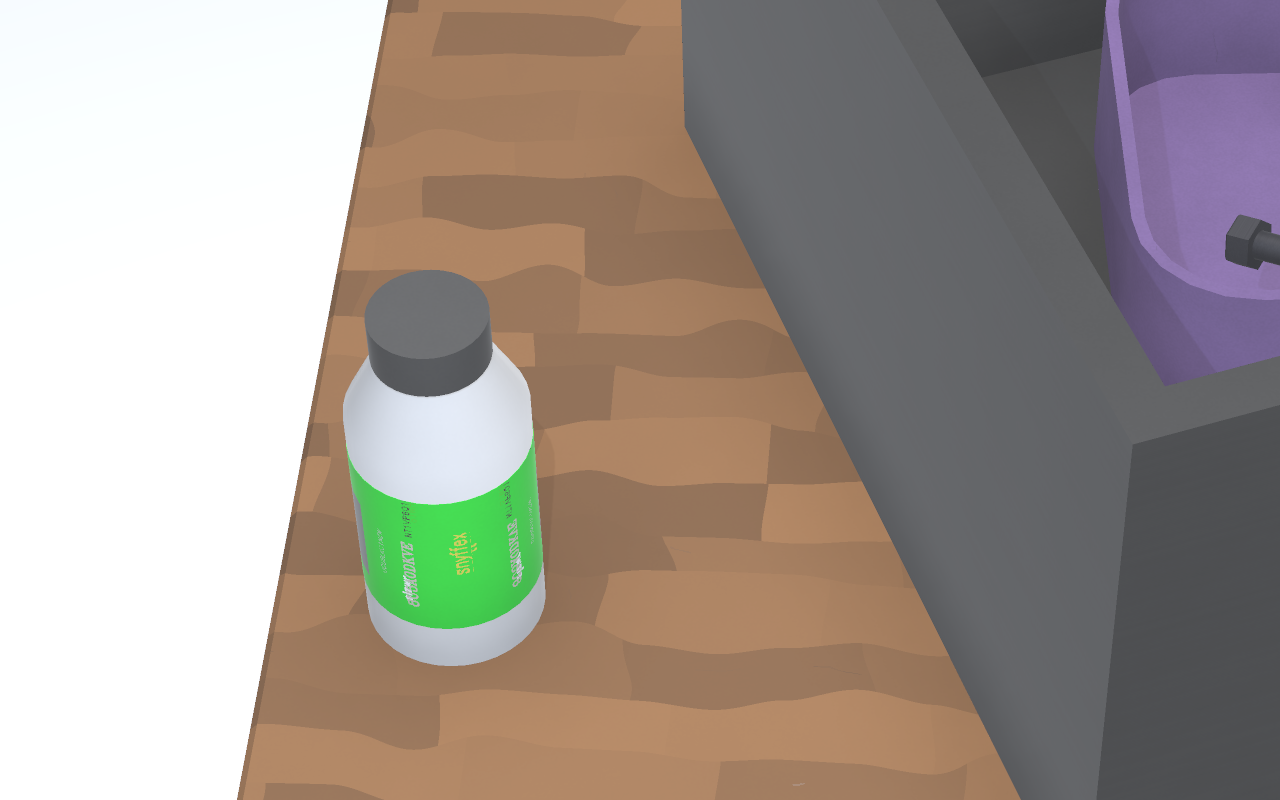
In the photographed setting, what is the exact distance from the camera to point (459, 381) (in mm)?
855

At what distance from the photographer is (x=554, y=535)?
3.106ft

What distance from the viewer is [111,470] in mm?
1791

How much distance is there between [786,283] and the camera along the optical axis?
0.982 m

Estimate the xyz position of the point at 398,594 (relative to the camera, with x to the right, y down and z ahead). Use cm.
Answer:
(-6.1, 4.9, 90.2)

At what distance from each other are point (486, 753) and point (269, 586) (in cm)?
85.0

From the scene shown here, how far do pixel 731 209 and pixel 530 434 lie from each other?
16.4 centimetres

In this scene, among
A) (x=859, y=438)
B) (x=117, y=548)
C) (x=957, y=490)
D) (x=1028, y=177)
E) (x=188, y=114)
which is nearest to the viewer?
(x=1028, y=177)

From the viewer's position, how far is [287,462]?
179.1 centimetres

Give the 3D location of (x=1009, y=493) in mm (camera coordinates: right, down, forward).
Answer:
(85, 22, 827)

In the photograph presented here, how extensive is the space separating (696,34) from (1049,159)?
0.362 feet

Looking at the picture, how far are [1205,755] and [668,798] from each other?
0.139 metres

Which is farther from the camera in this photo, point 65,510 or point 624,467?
point 65,510

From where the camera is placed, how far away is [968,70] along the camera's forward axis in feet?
2.668

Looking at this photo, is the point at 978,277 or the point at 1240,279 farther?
the point at 1240,279

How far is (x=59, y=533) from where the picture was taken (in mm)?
1763

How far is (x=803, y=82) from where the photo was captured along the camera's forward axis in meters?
0.912
